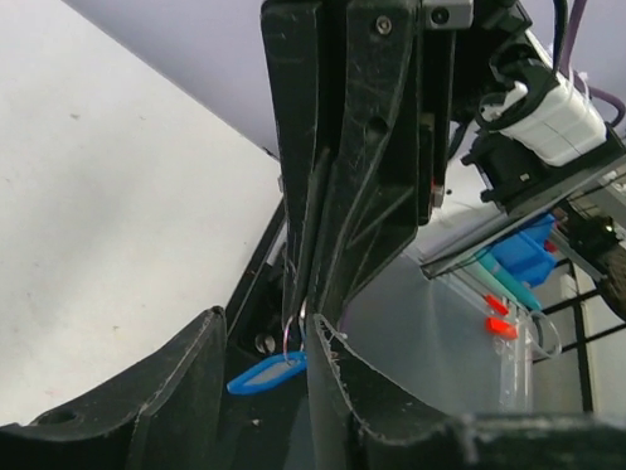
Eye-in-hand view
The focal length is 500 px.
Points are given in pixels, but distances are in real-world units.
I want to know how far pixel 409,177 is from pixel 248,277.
529 mm.
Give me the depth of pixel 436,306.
932 mm.
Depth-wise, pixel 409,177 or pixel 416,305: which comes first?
Pixel 409,177.
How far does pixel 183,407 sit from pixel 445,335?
875 mm.
